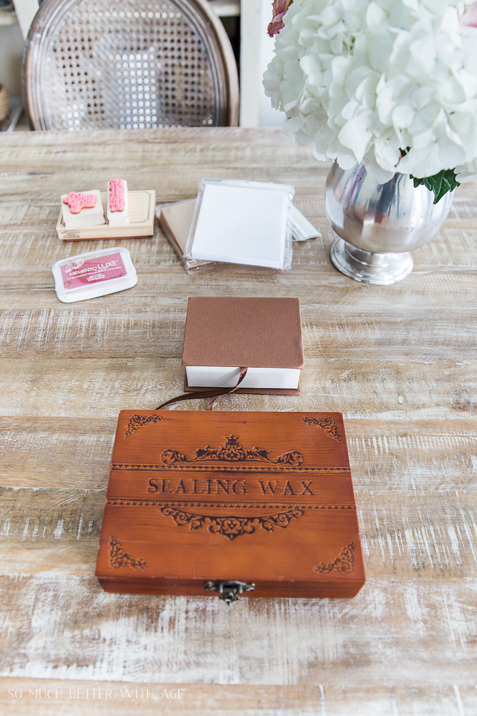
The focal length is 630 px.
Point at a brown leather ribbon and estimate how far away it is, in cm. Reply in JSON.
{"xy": [206, 394], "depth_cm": 60.0}
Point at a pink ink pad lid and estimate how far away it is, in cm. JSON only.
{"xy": [94, 274], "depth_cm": 70.5}
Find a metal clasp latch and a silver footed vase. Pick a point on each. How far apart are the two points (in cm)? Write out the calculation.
Metal clasp latch: at (229, 589), depth ~ 48.0 cm
Silver footed vase: at (379, 224), depth ~ 63.9 cm
Offset in the image plane ~ 34.9 cm
Depth offset = 63.9 - 48.0 = 15.9 cm
Distance = sqrt(offset in the image plane**2 + depth offset**2) = sqrt(34.9**2 + 15.9**2) = 38.4 cm
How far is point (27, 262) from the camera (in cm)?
73.2
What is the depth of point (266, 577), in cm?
47.4
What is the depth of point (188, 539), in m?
0.490
